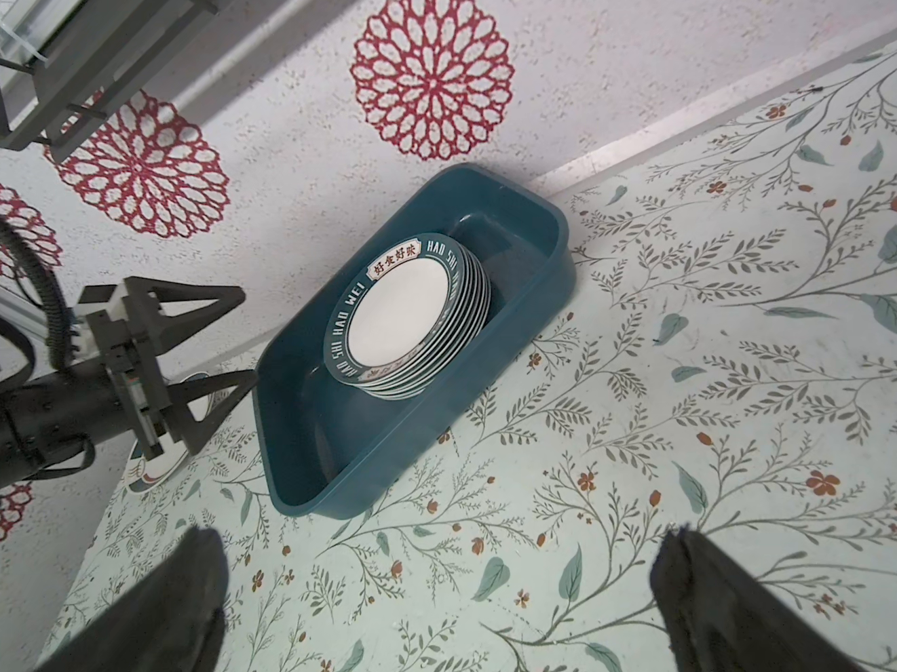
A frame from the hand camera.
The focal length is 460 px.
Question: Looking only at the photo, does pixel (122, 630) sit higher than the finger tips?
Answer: no

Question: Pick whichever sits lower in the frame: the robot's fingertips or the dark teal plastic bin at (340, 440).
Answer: the robot's fingertips

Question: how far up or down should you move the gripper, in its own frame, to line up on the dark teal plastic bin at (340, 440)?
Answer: 26.6 cm down

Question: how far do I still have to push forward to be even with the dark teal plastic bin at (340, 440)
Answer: 31.9 cm

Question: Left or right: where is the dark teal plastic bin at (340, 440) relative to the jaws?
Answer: left

